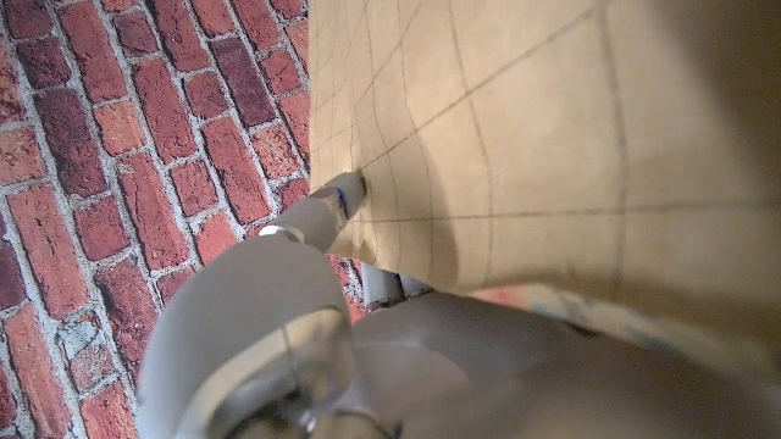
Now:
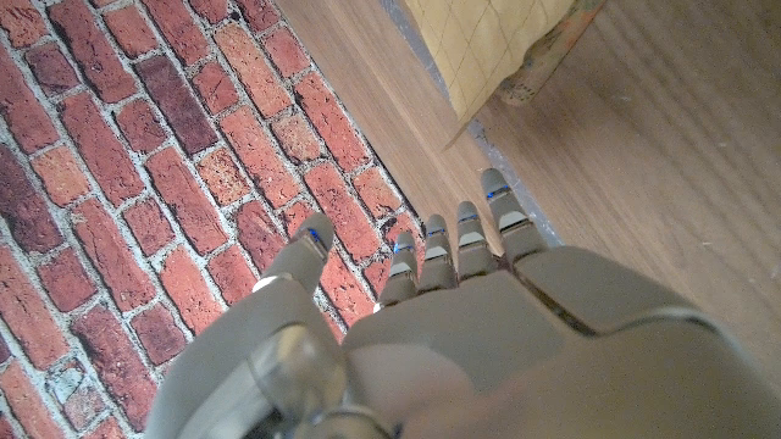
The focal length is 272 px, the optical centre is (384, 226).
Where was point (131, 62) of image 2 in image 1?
[208, 40]
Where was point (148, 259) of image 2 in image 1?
[187, 219]
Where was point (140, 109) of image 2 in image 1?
[209, 80]
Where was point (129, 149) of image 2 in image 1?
[190, 113]
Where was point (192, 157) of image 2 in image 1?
[248, 129]
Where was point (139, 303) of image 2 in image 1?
[170, 263]
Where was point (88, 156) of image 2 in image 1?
[150, 113]
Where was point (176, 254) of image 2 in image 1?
[216, 219]
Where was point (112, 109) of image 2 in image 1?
[183, 76]
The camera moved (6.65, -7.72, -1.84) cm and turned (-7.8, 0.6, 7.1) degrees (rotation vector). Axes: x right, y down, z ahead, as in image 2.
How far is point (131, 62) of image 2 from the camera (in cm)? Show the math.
Same point in image 1: (208, 40)
Lens distortion: small, but non-square pixels can throw off triangulation
Depth by eye ~ 46.6 cm
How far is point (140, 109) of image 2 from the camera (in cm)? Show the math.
Same point in image 1: (209, 80)
Lens distortion: small, but non-square pixels can throw off triangulation
Depth by eye ~ 45.7 cm
